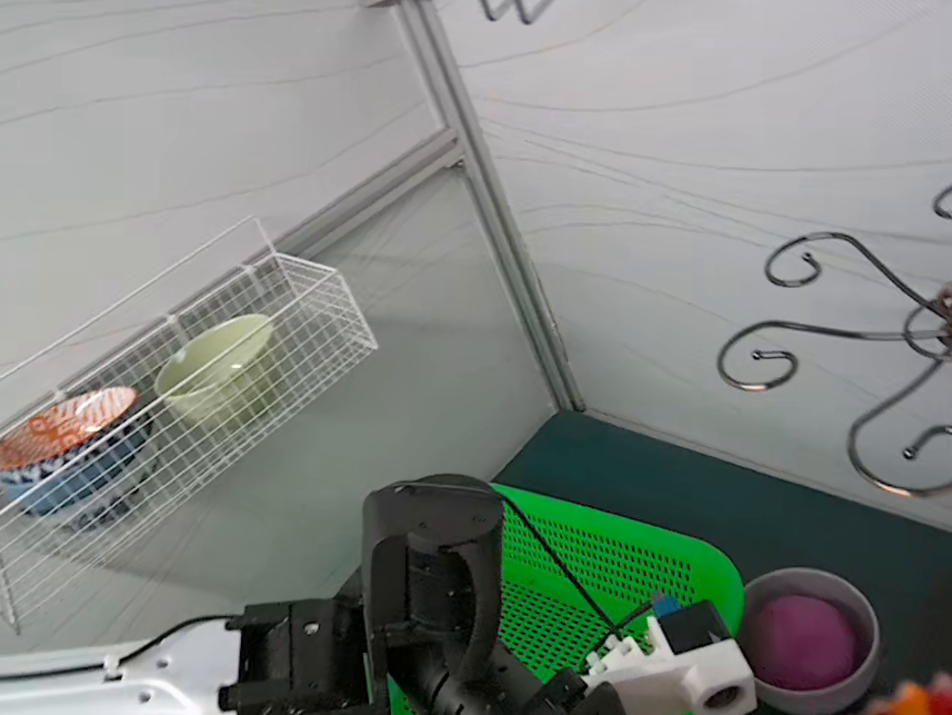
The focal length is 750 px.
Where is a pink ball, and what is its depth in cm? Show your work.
Position in the image: (802, 642)
Endpoints: (797, 595), (803, 689)
Span in pixels = √((803 - 797)² + (689 - 595)²) = 94 px
True span ≈ 7.3 cm
Distance from the camera = focal length × true span / span in pixels = 750 × 7.3 / 94 = 58.2 cm
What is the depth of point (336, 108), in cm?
82.1
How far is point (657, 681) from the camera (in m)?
0.376
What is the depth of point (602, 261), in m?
0.849
